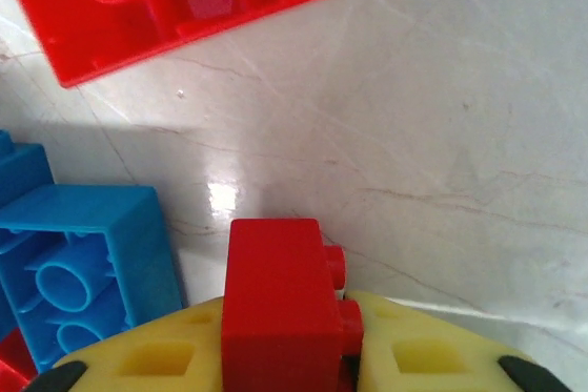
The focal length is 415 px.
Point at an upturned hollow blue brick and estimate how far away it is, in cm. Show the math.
Position in the image: (83, 269)
Edges: (6, 294), (165, 226)
Size in pixels = sqrt((165 - 6)^2 + (294 - 226)^2) = 173 px
Actual size: about 3.8 cm
Distance from the camera = focal length * actual size / size in pixels = 415 * 3.8 / 173 = 9.1 cm
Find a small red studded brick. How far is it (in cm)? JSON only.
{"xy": [280, 306], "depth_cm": 6.8}
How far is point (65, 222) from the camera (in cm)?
8.3
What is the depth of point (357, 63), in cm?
8.0
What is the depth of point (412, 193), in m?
0.088
